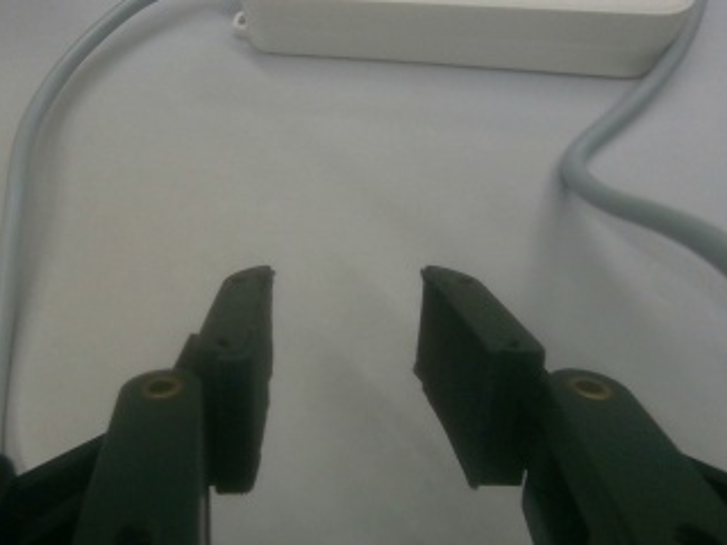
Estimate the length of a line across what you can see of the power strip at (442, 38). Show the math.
True size ≈ 16.1 cm
Edge pixels: (246, 38), (673, 38)
Size in pixels = 673 − 246 = 427 px
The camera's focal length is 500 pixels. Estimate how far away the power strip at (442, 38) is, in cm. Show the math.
Depth = focal length × true size / size in pixels = 500 × 16.1 / 427 = 18.9 cm
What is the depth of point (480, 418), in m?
0.074
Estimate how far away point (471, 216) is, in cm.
17.0
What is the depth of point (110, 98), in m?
0.216
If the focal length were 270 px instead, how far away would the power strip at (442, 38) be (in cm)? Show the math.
Depth = focal length × true size / size in pixels = 270 × 16.1 / 427 = 10.2 cm
